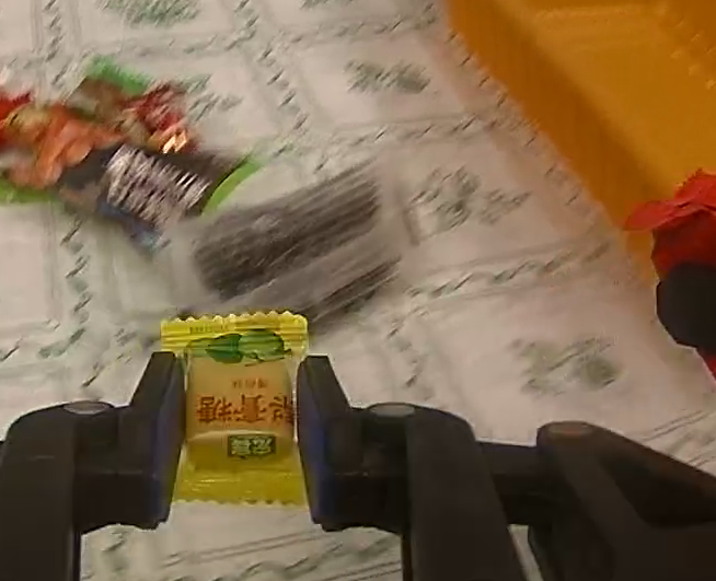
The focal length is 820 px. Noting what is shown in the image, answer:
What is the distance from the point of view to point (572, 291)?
0.30m

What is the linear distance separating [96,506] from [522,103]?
31.2 cm

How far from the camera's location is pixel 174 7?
0.40 meters

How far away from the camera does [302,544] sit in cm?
21.9

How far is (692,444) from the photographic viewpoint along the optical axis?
0.836 feet

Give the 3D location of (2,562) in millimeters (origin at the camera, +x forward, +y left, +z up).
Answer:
(67, 31, -26)

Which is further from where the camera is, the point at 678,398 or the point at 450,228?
the point at 450,228

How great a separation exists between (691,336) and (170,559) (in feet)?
0.47

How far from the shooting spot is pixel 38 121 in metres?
0.29

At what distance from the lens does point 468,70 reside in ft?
1.28

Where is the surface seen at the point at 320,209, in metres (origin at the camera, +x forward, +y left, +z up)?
(0.253, 0.012, 0.025)

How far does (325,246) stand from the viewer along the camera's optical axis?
0.25m

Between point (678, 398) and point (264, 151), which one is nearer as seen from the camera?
point (678, 398)

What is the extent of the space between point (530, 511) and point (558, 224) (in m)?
0.24

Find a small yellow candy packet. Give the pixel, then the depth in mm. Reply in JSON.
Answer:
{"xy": [234, 402], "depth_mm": 144}

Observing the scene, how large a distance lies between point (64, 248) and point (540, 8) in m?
0.30

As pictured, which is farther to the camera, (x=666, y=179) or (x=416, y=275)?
(x=416, y=275)

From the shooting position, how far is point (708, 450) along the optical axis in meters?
0.25

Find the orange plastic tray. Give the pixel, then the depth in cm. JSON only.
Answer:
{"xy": [703, 53], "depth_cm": 43.8}
